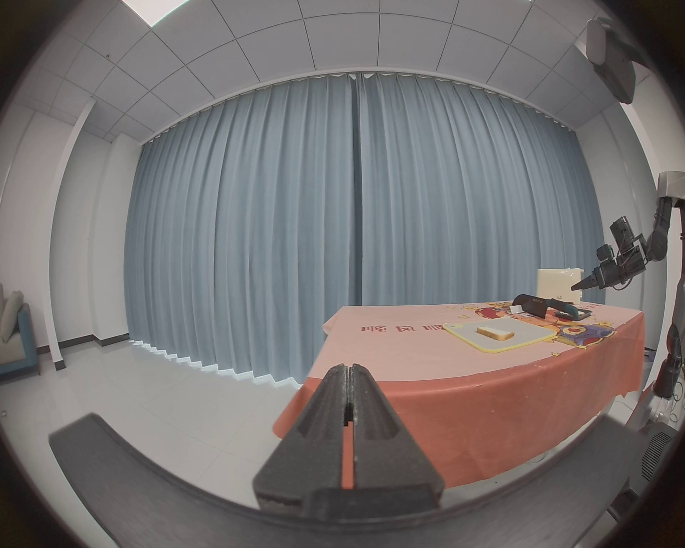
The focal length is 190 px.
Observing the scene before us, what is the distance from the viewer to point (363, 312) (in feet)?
2.213

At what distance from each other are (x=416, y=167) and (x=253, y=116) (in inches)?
64.52

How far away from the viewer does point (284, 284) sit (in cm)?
135.9

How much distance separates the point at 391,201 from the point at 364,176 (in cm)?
26.5

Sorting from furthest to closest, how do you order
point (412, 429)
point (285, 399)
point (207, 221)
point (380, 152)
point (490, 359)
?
1. point (207, 221)
2. point (380, 152)
3. point (285, 399)
4. point (490, 359)
5. point (412, 429)

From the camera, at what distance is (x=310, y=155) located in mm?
1321

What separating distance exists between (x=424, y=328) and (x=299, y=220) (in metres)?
1.126

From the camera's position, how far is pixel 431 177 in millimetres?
1225

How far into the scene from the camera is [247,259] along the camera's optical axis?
1337mm

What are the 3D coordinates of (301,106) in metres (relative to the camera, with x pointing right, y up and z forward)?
(-0.364, 1.515, 1.319)

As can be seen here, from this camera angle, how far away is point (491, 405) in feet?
0.598

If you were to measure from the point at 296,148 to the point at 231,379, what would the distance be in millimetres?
1969

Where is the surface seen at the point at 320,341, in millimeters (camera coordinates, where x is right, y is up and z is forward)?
(-151, -498, 1294)

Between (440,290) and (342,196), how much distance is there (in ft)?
3.172

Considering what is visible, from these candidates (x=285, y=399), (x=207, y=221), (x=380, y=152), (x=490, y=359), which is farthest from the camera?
(x=207, y=221)

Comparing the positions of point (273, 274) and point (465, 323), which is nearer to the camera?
point (465, 323)

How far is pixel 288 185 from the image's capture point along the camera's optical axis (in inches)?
52.82

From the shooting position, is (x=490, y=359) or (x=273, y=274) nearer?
(x=490, y=359)

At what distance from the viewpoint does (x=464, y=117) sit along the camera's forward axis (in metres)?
1.178

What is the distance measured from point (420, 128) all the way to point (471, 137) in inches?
18.42

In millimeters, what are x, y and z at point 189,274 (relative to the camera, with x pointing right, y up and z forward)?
(-1365, -16, 1392)

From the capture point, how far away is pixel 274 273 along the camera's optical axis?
4.378 feet
